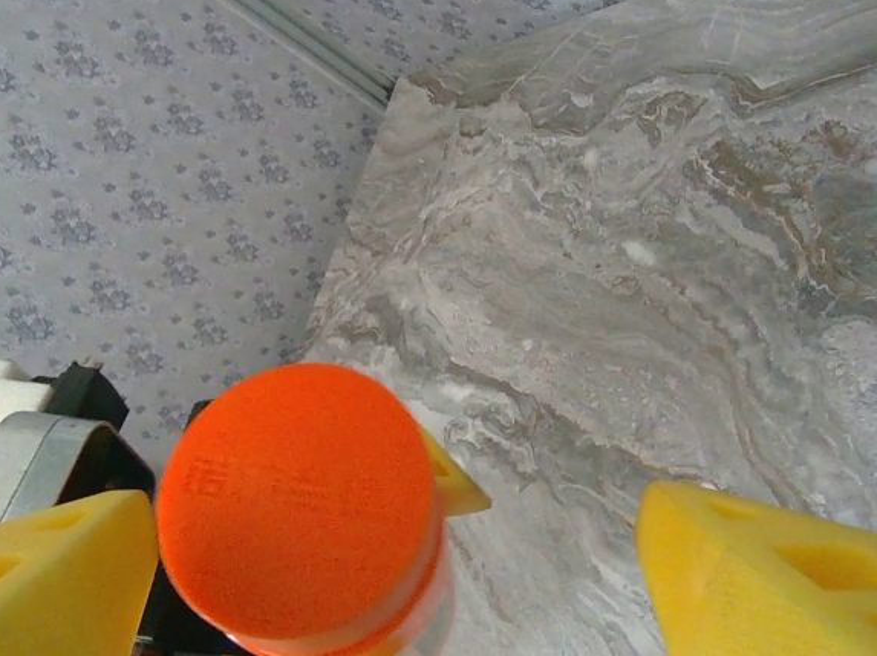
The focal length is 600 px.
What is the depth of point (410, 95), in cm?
79.3
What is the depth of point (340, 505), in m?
0.096
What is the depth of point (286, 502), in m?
0.097
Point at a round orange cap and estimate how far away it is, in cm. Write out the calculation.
Location: (299, 496)
Opposite edges: (221, 629), (390, 392)
Apparent size = √((390 - 221)² + (629 - 392)²) = 291 px
Physical size ≈ 4.5 cm
Depth = focal length × physical size / apparent size = 600 × 4.5 / 291 = 9.3 cm
